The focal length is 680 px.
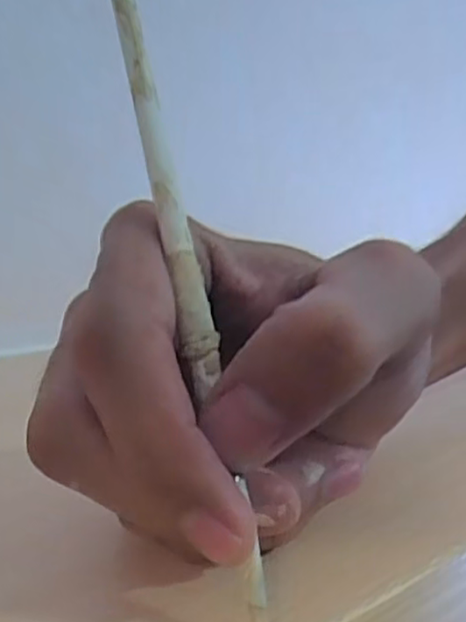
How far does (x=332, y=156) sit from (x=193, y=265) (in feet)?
3.17

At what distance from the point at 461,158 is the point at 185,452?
108.7 cm

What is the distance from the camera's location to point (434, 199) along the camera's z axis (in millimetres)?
1166

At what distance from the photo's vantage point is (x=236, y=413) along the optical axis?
0.392 feet

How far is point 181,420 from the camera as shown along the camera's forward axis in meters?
0.12

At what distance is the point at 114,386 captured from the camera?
11.9 centimetres

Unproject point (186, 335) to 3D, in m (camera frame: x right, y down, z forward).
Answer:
(-0.009, 0.006, 0.133)

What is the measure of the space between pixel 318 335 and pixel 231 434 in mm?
24

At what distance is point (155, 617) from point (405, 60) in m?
0.89

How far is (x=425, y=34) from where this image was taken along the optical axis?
87.9cm

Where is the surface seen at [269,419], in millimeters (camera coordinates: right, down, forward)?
(6, 20, 118)

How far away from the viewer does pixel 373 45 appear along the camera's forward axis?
87.0cm

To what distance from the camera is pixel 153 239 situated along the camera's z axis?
0.475ft

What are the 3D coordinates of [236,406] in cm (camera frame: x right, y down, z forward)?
(0.0, 1.8, 11.9)

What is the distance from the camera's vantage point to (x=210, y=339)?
133mm

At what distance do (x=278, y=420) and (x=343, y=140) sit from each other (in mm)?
987

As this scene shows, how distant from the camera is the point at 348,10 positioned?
0.81m
